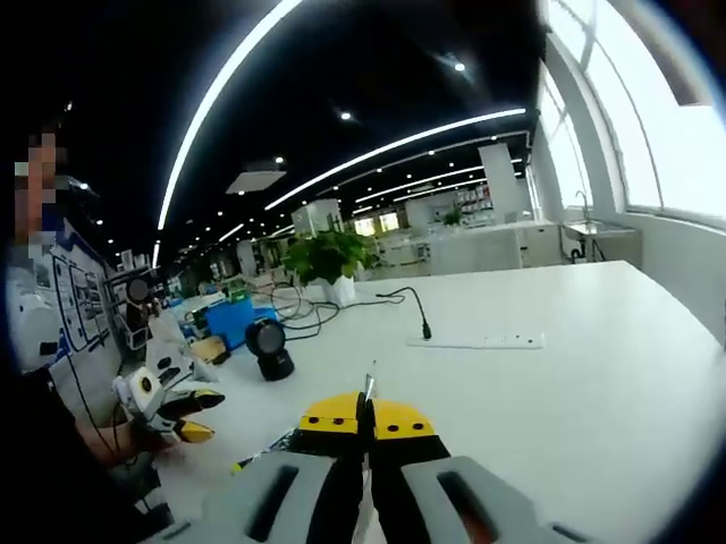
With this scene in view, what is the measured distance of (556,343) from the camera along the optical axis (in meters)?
0.348

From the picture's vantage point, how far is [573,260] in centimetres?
174.1

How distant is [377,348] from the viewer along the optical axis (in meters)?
0.540

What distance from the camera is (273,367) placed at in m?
0.465

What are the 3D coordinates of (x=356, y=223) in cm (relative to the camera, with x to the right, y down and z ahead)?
(-43.8, -121.2, 507.6)

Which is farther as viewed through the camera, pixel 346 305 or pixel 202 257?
pixel 202 257

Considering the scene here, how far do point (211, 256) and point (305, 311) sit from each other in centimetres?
594.9

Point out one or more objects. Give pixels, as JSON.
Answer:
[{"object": "tabletop", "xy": [590, 340]}]

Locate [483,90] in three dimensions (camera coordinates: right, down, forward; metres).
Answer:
(1.508, -2.694, 2.353)

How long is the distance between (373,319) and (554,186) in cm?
426.4

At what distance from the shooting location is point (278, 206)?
17.269 feet

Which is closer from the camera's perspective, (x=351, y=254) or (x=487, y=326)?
(x=487, y=326)

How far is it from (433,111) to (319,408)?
13.214 ft

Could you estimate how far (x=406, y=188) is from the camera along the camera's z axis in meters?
5.152

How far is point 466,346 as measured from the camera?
452mm

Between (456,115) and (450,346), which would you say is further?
(456,115)

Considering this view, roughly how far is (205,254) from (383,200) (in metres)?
4.867

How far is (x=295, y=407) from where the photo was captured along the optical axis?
36.8 centimetres
